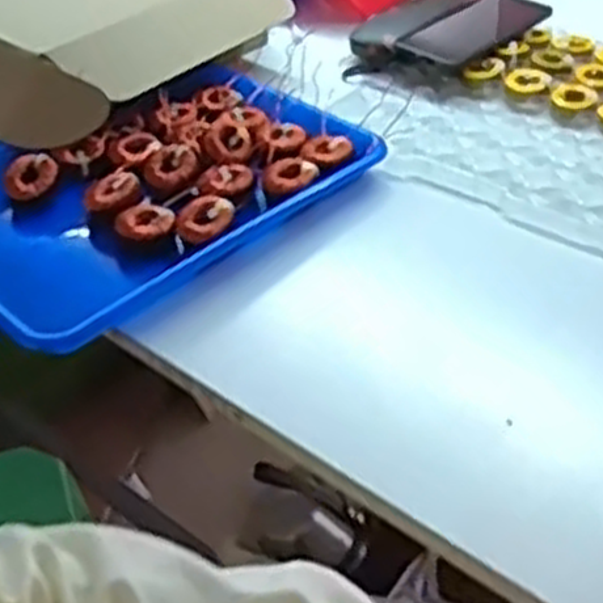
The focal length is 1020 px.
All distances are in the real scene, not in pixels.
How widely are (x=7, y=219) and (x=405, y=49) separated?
393 mm

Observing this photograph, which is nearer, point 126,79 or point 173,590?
point 173,590

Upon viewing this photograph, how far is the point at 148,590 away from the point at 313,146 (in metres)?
0.502

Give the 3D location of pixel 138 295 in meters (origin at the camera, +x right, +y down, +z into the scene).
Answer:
(-0.108, -0.005, 0.685)

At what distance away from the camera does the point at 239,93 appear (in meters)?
0.892

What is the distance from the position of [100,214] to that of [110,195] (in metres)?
0.016

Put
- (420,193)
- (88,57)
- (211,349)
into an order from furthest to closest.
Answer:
(88,57), (420,193), (211,349)

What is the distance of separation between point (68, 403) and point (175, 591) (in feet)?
4.594

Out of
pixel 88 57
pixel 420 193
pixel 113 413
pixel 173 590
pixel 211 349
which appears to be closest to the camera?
pixel 173 590

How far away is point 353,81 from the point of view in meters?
0.922

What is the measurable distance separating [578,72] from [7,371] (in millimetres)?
1134

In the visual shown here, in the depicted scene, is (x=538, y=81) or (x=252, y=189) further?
(x=538, y=81)

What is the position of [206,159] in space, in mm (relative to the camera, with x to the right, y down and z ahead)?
(-75, -113, 802)

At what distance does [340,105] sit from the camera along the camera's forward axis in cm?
89.6

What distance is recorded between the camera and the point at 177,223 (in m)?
0.755

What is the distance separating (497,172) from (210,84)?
266 mm

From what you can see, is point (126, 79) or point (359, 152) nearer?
point (359, 152)

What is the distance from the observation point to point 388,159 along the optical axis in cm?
81.0

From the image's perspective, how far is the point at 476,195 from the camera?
2.586 ft

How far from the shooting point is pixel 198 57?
922 mm

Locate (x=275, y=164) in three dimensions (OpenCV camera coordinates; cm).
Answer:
(-2.0, -10.8, 79.3)

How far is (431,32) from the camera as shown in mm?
979

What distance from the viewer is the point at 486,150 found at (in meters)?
0.831
